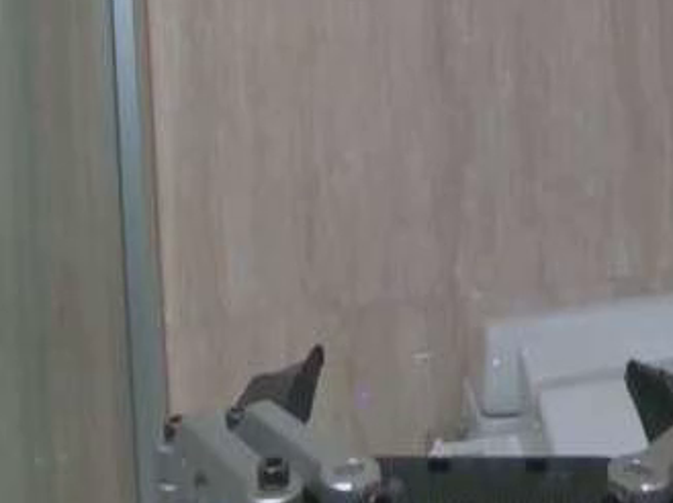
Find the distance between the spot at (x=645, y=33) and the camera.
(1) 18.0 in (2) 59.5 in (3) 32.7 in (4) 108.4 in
(3)
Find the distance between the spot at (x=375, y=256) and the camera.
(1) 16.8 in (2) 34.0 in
(2)
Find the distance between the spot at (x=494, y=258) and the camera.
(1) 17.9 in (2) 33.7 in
(2)
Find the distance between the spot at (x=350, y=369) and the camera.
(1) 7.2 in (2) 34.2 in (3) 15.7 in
(2)
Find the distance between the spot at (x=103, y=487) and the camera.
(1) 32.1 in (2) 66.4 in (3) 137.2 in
(1)
